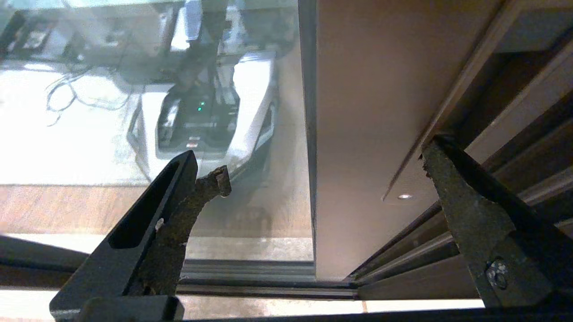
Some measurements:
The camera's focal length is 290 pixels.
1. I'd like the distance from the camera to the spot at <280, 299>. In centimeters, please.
The camera is 98.6 centimeters from the spot at <280, 299>.
